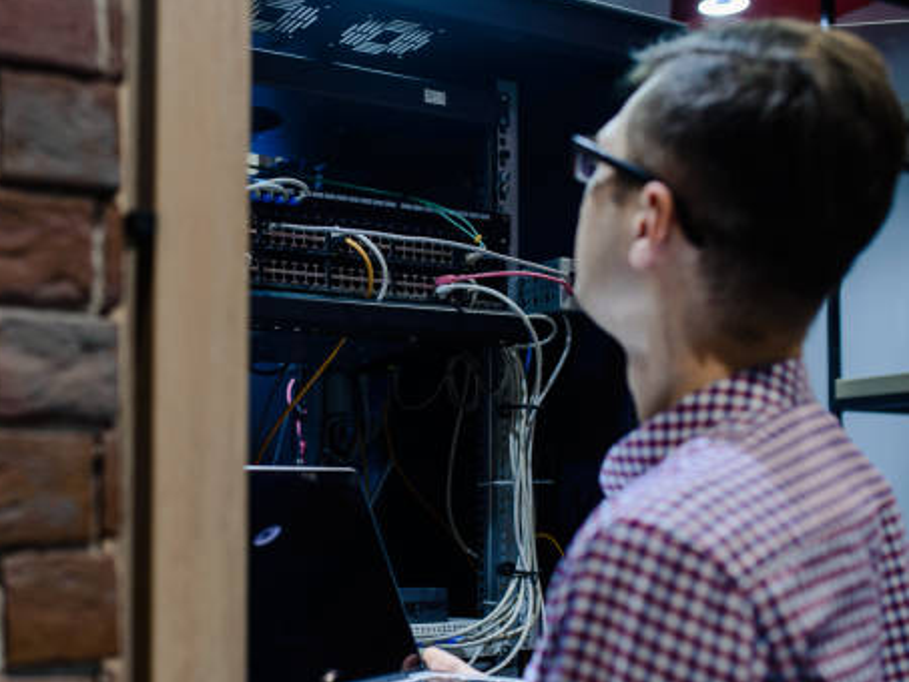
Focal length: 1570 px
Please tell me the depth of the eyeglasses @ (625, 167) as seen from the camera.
Roughly 139cm.
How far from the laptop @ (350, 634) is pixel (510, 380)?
Roughly 60cm.
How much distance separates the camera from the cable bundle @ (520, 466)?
Roughly 223cm.
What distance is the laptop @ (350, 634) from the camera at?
Roughly 181cm.
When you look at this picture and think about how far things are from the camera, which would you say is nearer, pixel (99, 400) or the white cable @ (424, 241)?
Pixel (99, 400).
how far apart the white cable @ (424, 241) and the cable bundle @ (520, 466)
Roughly 36cm.
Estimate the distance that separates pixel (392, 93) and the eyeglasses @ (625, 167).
Roughly 76cm.
